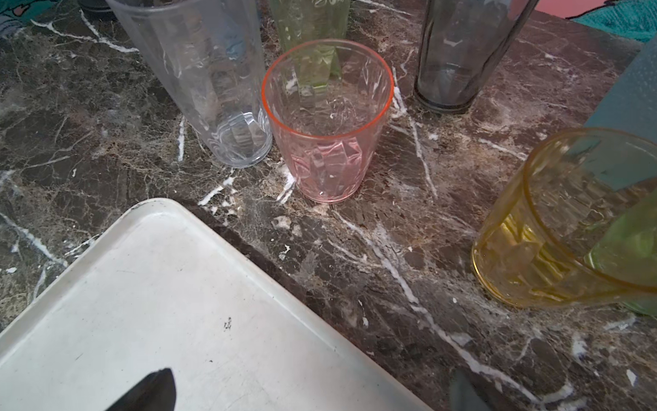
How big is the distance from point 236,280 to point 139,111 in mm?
224

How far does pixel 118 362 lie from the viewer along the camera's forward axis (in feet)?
0.63

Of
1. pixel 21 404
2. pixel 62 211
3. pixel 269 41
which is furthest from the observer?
pixel 269 41

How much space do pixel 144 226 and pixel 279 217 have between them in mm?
118

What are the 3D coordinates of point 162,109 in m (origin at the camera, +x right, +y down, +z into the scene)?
(-0.184, -0.098, 0.311)

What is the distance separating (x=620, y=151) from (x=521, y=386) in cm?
14.2

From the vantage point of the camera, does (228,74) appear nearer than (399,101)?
Yes

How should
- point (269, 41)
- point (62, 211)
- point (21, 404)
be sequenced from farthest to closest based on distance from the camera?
point (269, 41)
point (62, 211)
point (21, 404)

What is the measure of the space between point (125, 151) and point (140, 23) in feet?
0.57

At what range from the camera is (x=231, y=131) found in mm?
227

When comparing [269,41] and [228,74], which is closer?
[228,74]

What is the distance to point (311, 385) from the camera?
185 millimetres

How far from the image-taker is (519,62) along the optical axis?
32.9 cm

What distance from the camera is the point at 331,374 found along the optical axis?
0.19m

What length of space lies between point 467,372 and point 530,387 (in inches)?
5.81

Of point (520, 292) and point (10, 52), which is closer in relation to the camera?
point (520, 292)

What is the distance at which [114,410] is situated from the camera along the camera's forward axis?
0.07 meters

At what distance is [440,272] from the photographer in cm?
22.3

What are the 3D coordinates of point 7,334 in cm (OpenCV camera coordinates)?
(-23.9, 8.9, 19.2)

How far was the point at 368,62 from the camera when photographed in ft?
0.67

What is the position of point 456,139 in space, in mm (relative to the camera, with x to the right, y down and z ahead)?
(119, -57, 283)

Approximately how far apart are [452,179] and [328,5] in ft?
0.61

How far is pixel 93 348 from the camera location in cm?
19.6
